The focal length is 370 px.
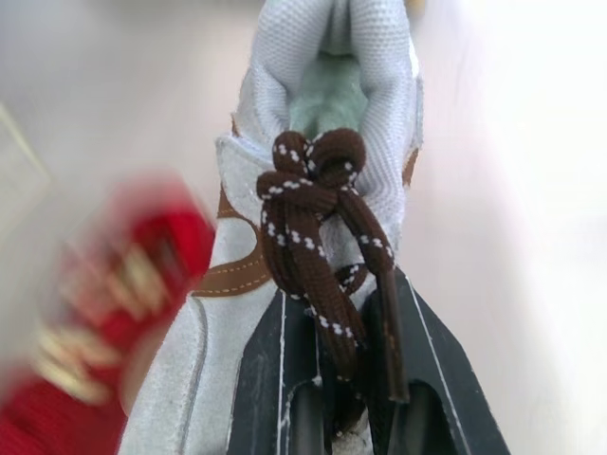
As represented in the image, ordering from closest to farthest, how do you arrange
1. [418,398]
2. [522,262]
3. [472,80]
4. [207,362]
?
[418,398], [207,362], [522,262], [472,80]

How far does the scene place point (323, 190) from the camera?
2.67 inches

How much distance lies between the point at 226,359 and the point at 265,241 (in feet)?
0.12

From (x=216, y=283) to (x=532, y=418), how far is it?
0.14 meters

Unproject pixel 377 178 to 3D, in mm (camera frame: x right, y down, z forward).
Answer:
(16, -11, 82)

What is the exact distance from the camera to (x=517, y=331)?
0.553ft

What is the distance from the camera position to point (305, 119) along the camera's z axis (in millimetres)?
105

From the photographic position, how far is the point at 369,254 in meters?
0.07

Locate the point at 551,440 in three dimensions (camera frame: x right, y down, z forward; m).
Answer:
(0.098, 0.083, 0.144)

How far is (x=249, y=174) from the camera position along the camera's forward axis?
9.6cm

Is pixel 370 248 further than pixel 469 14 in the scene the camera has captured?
No

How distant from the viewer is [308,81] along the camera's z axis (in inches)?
4.11

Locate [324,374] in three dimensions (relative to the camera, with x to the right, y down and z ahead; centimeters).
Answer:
(0.4, 2.5, 6.2)

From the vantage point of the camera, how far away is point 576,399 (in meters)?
0.15

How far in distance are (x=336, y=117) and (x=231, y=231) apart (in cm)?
4.4

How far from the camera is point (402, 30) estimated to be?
0.09 meters

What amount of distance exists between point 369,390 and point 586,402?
0.462 ft

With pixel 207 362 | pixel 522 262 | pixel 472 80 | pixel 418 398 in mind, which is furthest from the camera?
pixel 472 80

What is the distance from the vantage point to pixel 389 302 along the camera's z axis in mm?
66

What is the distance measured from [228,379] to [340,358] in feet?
0.12

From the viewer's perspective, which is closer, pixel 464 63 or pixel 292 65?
pixel 292 65

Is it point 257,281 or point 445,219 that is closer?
point 257,281
